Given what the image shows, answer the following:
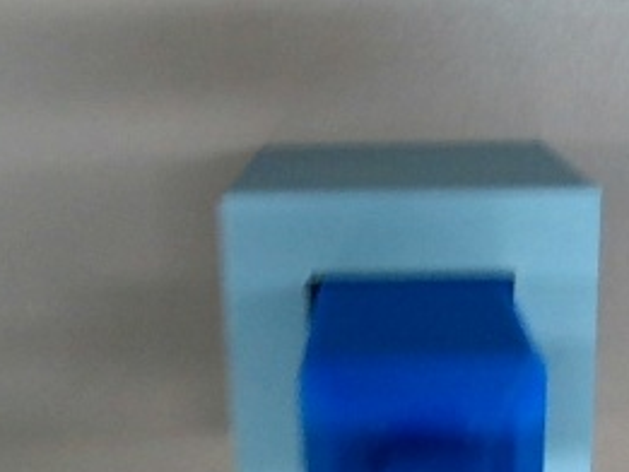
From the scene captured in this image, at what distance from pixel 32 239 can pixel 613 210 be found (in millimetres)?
190

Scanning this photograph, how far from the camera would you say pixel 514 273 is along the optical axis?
225 mm

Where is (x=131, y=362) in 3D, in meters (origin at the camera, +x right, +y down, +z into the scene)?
(-0.061, 0.042, 0.320)

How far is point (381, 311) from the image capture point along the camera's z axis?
0.662 feet

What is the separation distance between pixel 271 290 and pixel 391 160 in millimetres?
61

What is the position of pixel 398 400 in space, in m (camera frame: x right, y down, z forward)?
(0.016, 0.030, 0.173)

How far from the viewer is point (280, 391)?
0.772 feet

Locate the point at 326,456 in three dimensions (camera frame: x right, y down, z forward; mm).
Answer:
(3, 41, 175)

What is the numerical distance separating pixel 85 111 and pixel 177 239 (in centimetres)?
5.0

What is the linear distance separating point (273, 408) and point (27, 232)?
0.395ft

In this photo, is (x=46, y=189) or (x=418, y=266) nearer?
(x=418, y=266)

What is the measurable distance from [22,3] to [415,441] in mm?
197

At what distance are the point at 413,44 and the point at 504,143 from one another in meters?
0.043

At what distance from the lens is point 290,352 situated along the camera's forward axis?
233mm

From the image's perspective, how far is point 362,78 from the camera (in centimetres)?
29.3

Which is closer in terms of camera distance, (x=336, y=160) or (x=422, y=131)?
(x=336, y=160)

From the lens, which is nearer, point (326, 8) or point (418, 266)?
point (418, 266)

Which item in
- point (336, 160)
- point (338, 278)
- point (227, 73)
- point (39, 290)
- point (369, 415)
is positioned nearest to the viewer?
point (369, 415)

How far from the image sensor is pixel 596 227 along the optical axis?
221 mm

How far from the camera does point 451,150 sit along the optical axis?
28.1cm

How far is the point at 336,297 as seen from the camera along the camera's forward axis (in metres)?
0.212

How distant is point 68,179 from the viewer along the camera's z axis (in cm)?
30.6

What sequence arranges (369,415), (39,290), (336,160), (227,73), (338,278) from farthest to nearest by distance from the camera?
(39,290), (227,73), (336,160), (338,278), (369,415)
